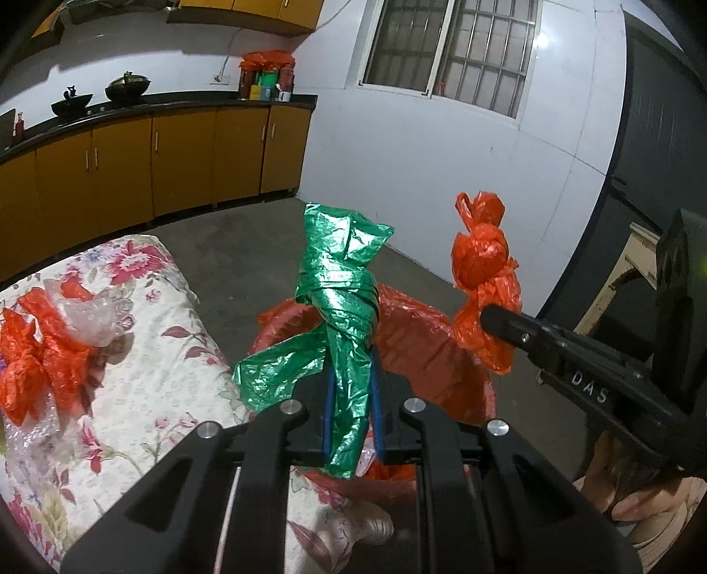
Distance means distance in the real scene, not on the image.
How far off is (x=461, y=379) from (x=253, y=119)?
1818 millimetres

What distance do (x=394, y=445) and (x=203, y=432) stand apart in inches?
2.08

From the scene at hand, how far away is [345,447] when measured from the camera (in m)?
0.089

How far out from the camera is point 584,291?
3.244ft

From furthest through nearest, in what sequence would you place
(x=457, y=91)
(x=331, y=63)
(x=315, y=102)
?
1. (x=315, y=102)
2. (x=331, y=63)
3. (x=457, y=91)

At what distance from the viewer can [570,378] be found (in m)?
0.075

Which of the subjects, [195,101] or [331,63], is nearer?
[195,101]

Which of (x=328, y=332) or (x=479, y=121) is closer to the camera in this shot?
(x=328, y=332)

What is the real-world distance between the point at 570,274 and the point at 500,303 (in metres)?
1.308

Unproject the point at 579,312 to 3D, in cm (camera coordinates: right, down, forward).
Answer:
(117.4, 12.4, 103.8)

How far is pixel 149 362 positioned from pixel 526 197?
1.412 meters

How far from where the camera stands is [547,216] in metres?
0.996

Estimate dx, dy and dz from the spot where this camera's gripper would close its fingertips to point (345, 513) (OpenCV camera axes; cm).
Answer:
(-0.5, 14.0, 2.7)

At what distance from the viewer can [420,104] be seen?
1.221 metres

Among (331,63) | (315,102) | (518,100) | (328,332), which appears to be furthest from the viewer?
(315,102)

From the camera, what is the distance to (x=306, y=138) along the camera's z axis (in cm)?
182.7

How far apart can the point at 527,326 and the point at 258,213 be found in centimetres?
185.2

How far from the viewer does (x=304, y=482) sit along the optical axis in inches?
6.67

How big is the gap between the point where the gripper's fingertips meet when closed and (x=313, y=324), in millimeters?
225

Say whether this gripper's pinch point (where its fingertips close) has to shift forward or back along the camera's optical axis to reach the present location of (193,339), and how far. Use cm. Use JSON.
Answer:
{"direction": "forward", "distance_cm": 12.2}

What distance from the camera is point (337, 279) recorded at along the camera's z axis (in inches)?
4.69

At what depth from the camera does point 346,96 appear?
1495 mm

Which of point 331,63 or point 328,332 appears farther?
point 331,63

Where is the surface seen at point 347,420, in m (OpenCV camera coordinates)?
(-0.002, 0.050, 0.095)

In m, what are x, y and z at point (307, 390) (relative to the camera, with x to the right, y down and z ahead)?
(-0.015, 0.034, 0.087)

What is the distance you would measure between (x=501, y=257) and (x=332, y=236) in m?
0.112

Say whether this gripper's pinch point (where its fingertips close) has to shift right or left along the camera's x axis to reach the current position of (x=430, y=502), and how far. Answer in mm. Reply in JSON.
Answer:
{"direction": "right", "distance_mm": 17}
